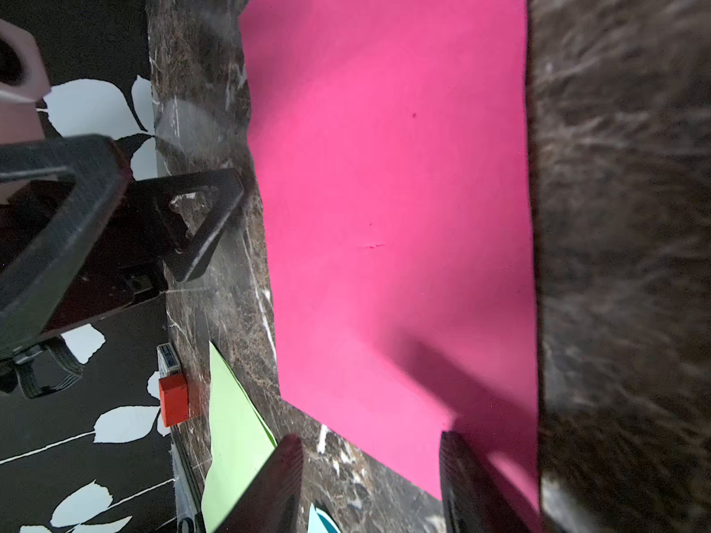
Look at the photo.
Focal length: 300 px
<question>Compared with the jaws, is the small red block on the left or the right? Answer in JSON.</question>
<answer>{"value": "left"}</answer>
<question>Give me the in-plane correction for aiming the gripper at the magenta sheet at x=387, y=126. In cm, please. Answer in JSON. Positive means right and down.</question>
<answer>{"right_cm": 0.6, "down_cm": -8.4}</answer>
<question>How far ahead of the fingertips, in the direction they point, is the small red block? In cm, please. Answer in JSON.</question>
<answer>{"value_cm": 23.1}</answer>
<question>What's the along-axis gap between the gripper tips and the light green paper at x=242, y=439? In cm, please. Answer in JSON.</question>
<answer>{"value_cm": 10.0}</answer>
<question>Is the light green paper at x=242, y=439 on the left or right of the gripper as seen in the photo? Answer in JSON.</question>
<answer>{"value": "left"}</answer>
<question>Please estimate how far the magenta sheet lies ahead of the gripper tips along its pointing axis. In cm, please. Answer in JSON.</question>
<answer>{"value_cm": 4.9}</answer>
